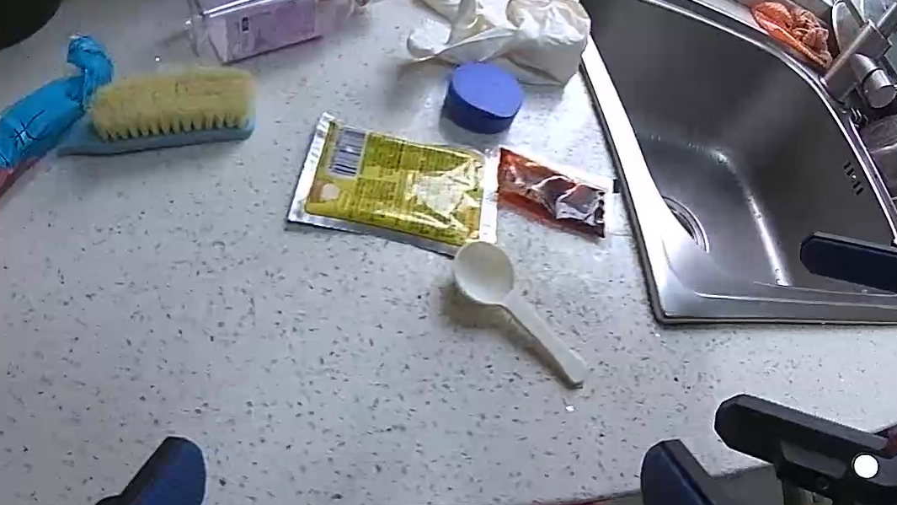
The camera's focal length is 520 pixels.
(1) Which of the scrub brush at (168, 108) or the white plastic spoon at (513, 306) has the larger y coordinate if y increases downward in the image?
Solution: the white plastic spoon
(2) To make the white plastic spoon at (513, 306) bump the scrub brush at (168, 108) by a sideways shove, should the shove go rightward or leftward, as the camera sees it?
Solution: leftward
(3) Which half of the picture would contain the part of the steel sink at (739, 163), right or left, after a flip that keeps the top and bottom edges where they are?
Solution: left
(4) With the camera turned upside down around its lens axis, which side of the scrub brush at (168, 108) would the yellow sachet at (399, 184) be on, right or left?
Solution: left
